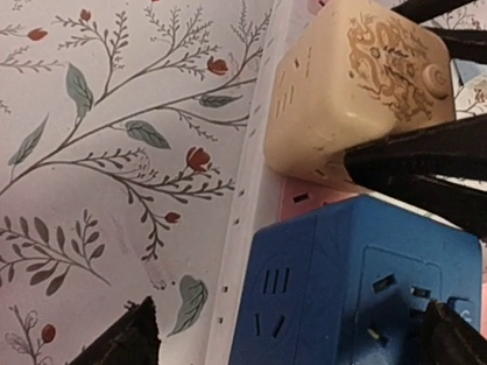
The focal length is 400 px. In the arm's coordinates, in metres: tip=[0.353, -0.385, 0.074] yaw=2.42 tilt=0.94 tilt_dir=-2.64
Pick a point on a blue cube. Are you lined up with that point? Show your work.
Blue cube: pixel (350, 320)
Going straight down, the gripper lands at: (285, 327)
Error right in the picture ≈ 0.008 m
Error up in the picture ≈ 0.003 m
Picture right, in the arm's axes = (cos(yaw), sin(yaw)) = (cos(2.42), sin(2.42)) = (-0.751, 0.661)
Picture up, in the arm's axes = (-sin(yaw), cos(yaw)) = (-0.661, -0.751)
Move = error right · picture right + error up · picture up = 0.008 · (-0.751, 0.661) + 0.003 · (-0.661, -0.751) = (-0.008, 0.003) m
New position = tip + move = (0.353, -0.385) + (-0.008, 0.003) = (0.345, -0.382) m
Distance to move = √((-0.008)² + 0.003²) = 0.009 m
Lined up (within 0.02 m)? 0.009 < 0.02, so yes
